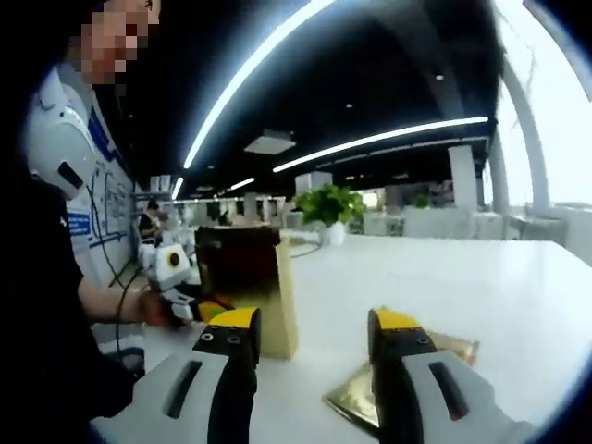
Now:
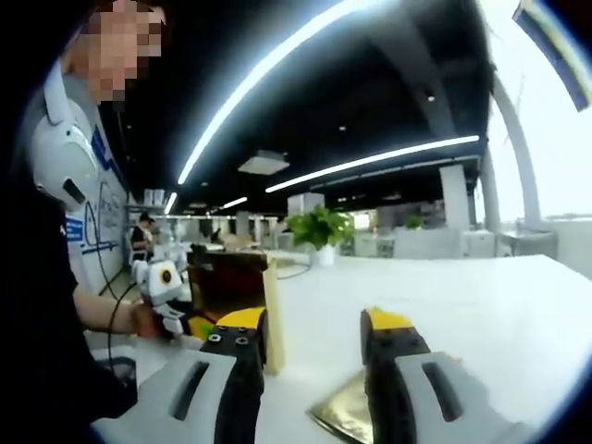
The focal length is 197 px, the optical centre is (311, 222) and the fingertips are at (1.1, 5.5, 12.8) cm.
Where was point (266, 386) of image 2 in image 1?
[272, 377]
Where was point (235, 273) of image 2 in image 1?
[246, 250]
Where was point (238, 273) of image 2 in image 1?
[249, 250]
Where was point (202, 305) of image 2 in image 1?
[211, 288]
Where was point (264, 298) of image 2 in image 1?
[277, 277]
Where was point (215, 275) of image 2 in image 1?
[224, 253]
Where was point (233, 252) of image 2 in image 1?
[243, 227]
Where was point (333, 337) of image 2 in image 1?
[346, 318]
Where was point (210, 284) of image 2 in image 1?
[218, 265]
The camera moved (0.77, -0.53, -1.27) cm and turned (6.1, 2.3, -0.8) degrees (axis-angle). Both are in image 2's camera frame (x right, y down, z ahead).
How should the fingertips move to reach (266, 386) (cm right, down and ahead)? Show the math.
Same point in image 1: (272, 377)
Lens distortion: too large to triangulate
Depth ≈ 18.0 cm
Right of the camera ≈ -5.7 cm
Down from the camera ≈ 20.9 cm
Offset = (right, down, depth) - fingertips = (-5.7, 20.9, 18.0) - (1.1, 5.5, 12.8) = (-6.8, 15.4, 5.2) cm
Would the fingertips close on that exact spot? no
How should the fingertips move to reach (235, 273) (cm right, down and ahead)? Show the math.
Same point in image 1: (246, 250)
Lens distortion: small
With the camera's turn undone = (246, 250) rotated by (-6.1, -2.3, 0.8) degrees = (235, 271)
Shift in y = 271 - 273 = -2 px, too small to triangulate
Depth ≈ 21.3 cm
Right of the camera ≈ -8.9 cm
Down from the camera ≈ 6.0 cm
Offset = (right, down, depth) - fingertips = (-8.9, 6.0, 21.3) - (1.1, 5.5, 12.8) = (-10.0, 0.5, 8.5) cm
Would the fingertips close on that exact spot? no
